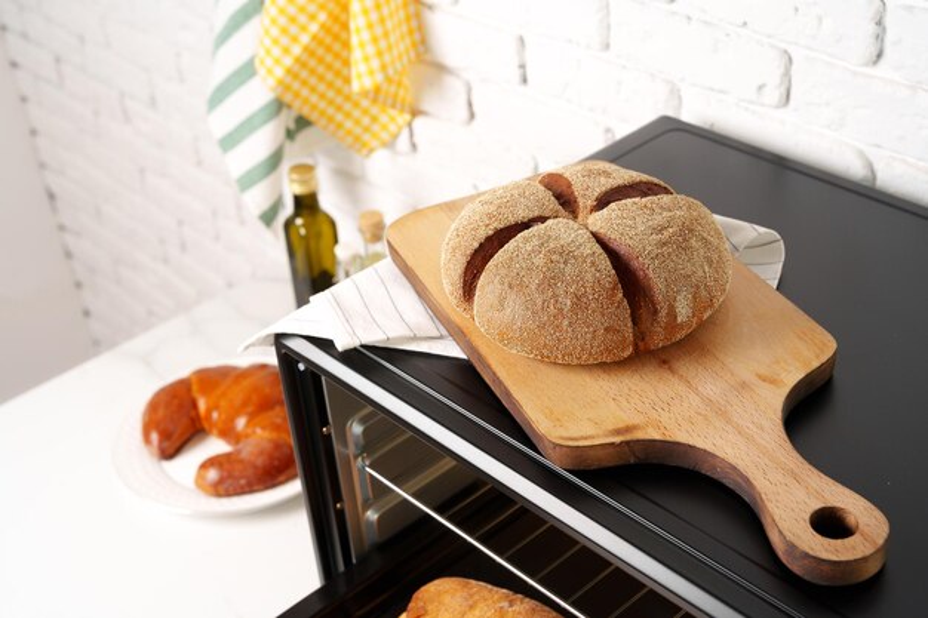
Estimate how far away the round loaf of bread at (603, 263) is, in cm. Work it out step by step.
Endpoints: (439, 263), (732, 263)
Actual size ≈ 20.7 cm
Size in pixels = 732 − 439 = 293 px
Focal length ≈ 1070 px
Depth = focal length × actual size / size in pixels = 1070 × 20.7 / 293 = 75.6 cm
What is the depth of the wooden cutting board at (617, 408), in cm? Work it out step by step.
Endpoints: (427, 307), (885, 515)
Actual size ≈ 34.2 cm
Size in pixels = √((885 − 427)² + (515 − 307)²) = 503 px
Depth = focal length × actual size / size in pixels = 1070 × 34.2 / 503 = 72.8 cm
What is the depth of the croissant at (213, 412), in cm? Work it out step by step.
Endpoints: (141, 430), (290, 430)
Actual size ≈ 20.2 cm
Size in pixels = 290 − 141 = 149 px
Depth = focal length × actual size / size in pixels = 1070 × 20.2 / 149 = 145.1 cm
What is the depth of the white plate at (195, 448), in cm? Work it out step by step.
Endpoints: (114, 438), (292, 438)
Actual size ≈ 23.6 cm
Size in pixels = 292 − 114 = 178 px
Depth = focal length × actual size / size in pixels = 1070 × 23.6 / 178 = 141.9 cm
